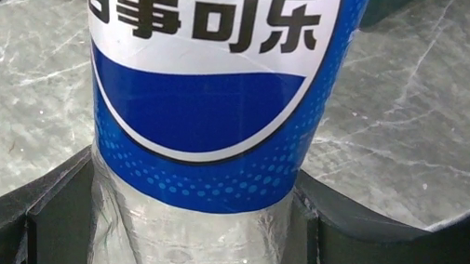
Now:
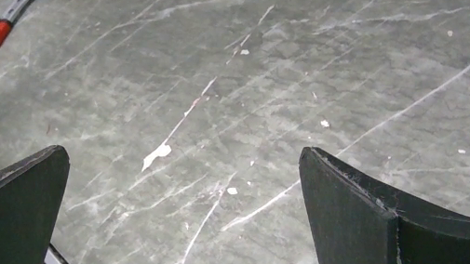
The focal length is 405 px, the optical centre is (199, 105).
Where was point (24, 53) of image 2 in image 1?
[0, 44]
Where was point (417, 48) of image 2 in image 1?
[395, 191]
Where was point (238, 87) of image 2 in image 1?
hidden
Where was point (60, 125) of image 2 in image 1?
[28, 146]
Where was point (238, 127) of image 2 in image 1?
hidden
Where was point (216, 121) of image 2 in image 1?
hidden
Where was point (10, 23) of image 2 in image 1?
out of view
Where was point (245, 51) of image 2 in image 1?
hidden
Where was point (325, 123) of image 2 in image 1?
hidden
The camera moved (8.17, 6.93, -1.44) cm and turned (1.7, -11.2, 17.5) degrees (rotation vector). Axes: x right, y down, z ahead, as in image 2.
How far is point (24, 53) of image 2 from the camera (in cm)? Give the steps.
Match in image 1: (0, 44)
Lens distortion: small
With the camera's turn undone = (0, 44) rotated by (-1.7, 11.2, -17.5) degrees = (84, 107)
Shift in x = 84 - 24 = 60 px
Pixels from centre = 84 - 199 = -115 px
Depth = (focal length * move right - pixels from centre * move ahead) / shift = (405 * 8.17 - (-115) * (-1.44)) / 60 = (3308.85 - 165.6) / 60 = 3143.25 / 60 = 52.4 cm
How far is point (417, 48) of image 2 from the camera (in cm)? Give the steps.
Match in image 1: (395, 191)
Lens distortion: small
With the camera's turn undone = (395, 191) rotated by (-1.7, 11.2, -17.5) degrees = (527, 131)
Shift in x = 527 - 417 = 110 px
Pixels from centre = 527 - 199 = 328 px
Depth = (focal length * move right - pixels from centre * move ahead) / shift = (405 * 8.17 - 328 * (-1.44)) / 110 = (3308.85 - (-472.32)) / 110 = 3781.17 / 110 = 34.4 cm
